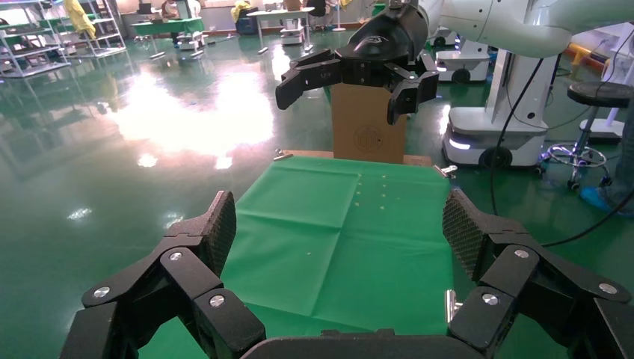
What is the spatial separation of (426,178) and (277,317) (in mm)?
654

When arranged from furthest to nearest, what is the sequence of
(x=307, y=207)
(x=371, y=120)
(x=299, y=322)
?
1. (x=371, y=120)
2. (x=307, y=207)
3. (x=299, y=322)

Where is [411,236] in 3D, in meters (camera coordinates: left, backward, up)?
(-0.236, -0.820, -0.134)

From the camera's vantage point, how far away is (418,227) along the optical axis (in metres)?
0.85

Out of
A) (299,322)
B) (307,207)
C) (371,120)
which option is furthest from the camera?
(371,120)

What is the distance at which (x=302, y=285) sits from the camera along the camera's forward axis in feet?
2.27

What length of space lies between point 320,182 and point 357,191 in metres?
0.13

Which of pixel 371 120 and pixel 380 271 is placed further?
pixel 371 120

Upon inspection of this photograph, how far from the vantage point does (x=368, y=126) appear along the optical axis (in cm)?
177.3

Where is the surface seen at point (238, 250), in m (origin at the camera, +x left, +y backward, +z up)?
(0.187, -0.771, -0.160)

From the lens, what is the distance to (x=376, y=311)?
2.103 feet

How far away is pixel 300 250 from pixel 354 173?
0.39m

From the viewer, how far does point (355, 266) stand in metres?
0.74

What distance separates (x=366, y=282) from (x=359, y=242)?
12.2 centimetres

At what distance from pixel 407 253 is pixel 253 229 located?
387 mm

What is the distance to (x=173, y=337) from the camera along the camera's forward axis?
1.930 ft

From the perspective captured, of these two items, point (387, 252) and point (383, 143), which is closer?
point (387, 252)

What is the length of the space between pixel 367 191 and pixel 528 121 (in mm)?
1677

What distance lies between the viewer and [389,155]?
6.082 feet

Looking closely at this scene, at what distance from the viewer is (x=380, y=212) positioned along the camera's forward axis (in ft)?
2.96

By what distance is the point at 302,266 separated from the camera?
73.7 centimetres

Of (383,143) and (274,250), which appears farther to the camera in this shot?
(383,143)

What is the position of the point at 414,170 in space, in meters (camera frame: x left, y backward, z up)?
(-0.322, -1.084, 0.042)
